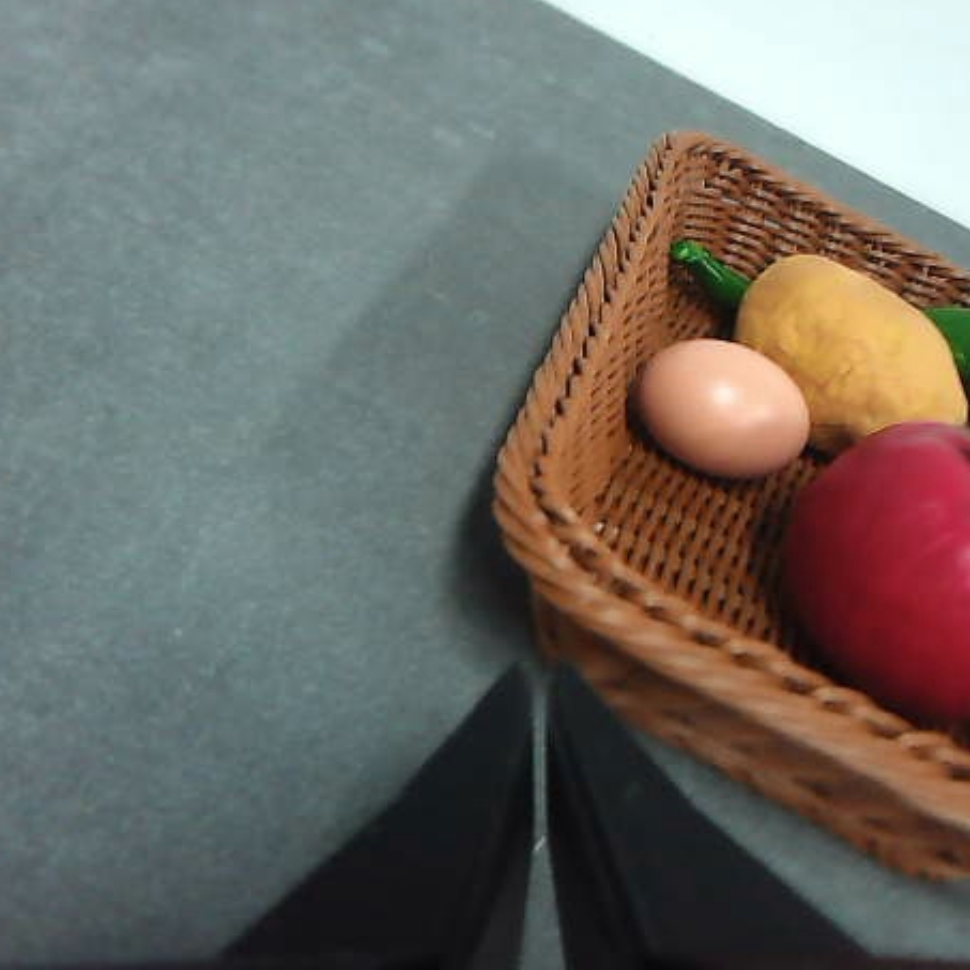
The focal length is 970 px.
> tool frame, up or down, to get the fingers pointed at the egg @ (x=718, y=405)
down
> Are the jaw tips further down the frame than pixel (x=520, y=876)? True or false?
false
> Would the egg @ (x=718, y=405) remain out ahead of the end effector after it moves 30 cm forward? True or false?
false
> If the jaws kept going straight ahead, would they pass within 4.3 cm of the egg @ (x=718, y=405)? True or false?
false
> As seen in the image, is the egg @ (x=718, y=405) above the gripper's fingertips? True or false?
true
